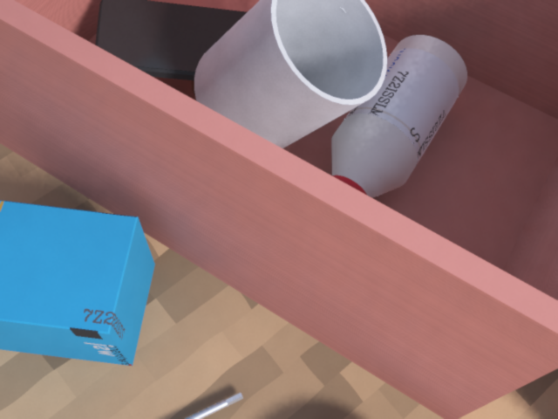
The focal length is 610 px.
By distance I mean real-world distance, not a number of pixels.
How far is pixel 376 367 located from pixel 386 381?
0.055 ft

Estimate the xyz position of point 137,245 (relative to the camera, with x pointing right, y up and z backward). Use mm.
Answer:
(-81, -21, -350)

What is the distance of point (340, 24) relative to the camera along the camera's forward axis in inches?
15.25

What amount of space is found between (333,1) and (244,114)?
0.293 ft

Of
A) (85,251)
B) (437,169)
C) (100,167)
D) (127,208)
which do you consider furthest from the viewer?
(437,169)

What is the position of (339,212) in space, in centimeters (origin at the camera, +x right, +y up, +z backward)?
(2.4, -0.1, -24.1)

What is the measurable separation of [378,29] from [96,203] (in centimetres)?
22.1

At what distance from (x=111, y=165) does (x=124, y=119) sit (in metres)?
0.067

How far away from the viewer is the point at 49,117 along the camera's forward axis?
0.342 metres

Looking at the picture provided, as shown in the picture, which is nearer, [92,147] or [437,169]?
[92,147]

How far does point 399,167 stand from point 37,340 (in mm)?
241

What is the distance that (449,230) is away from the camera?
425 millimetres

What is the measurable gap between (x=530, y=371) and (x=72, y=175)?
11.69 inches

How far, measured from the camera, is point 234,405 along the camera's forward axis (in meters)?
0.368

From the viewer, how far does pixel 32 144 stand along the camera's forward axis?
1.315 feet

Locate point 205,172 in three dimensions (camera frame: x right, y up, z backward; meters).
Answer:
(-0.034, 0.017, -0.282)

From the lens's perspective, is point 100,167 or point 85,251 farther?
point 100,167

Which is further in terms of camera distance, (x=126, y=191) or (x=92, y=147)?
(x=126, y=191)

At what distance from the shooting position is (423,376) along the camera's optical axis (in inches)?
13.10

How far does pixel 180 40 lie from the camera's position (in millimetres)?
442

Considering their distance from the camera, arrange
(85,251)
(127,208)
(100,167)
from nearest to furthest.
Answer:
1. (85,251)
2. (100,167)
3. (127,208)

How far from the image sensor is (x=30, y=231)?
33.5 cm

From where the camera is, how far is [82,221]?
34.0 cm
